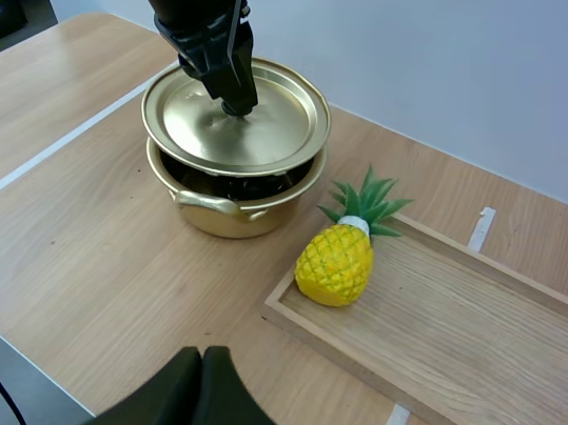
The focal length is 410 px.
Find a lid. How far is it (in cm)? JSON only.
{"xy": [286, 128], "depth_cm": 36.8}
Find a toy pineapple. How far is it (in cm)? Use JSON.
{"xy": [333, 270], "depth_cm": 31.0}
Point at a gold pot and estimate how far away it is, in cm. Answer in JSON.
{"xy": [241, 223], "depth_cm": 35.8}
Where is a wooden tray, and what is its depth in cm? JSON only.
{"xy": [469, 343], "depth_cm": 33.8}
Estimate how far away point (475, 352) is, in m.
0.33
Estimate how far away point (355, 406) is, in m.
0.31
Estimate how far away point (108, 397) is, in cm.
31.1
